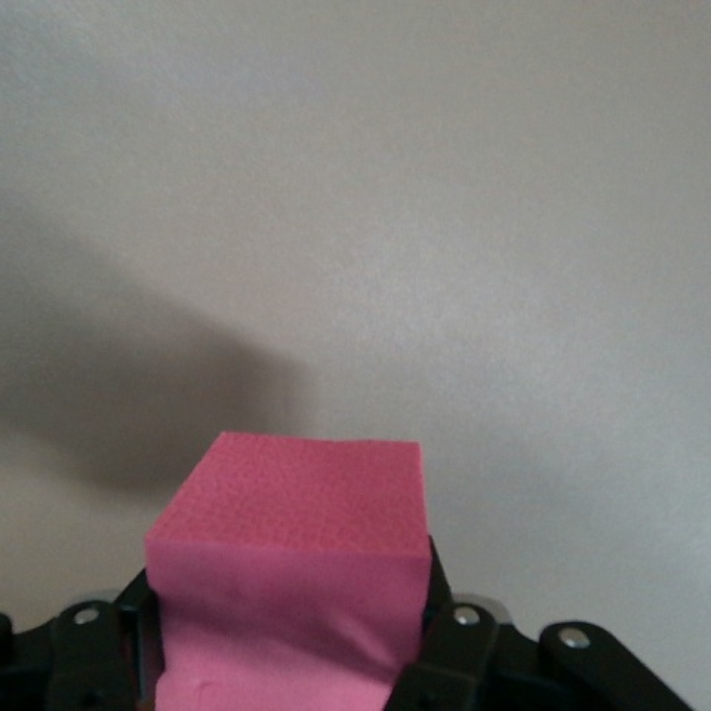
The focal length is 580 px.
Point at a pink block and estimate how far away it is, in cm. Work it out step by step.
Location: (291, 548)
Edge pixels: (148, 571), (428, 571)
Span in the image = 428 - 148 = 280 px
Actual span ~ 6.0 cm
Distance = focal length * actual span / span in the image = 580 * 6.0 / 280 = 12.4 cm
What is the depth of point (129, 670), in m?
0.091
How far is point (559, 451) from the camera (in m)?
0.260
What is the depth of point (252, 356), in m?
0.221
